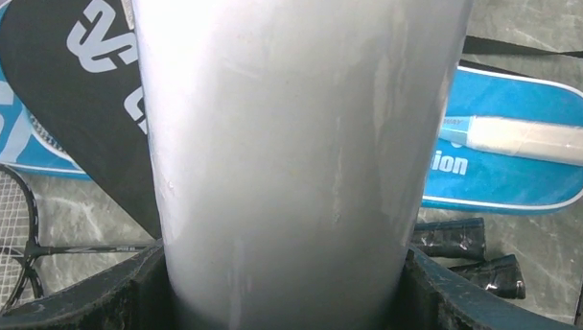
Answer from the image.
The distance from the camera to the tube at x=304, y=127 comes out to 66 mm.
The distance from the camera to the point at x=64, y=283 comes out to 409 mm.
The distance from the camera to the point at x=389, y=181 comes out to 75 mm.
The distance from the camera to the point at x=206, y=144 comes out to 71 mm.
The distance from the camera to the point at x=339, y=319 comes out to 88 mm.
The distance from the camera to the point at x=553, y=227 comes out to 292 mm.
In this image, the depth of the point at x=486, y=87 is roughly 321 mm.
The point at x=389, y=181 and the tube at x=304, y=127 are 20 mm apart.
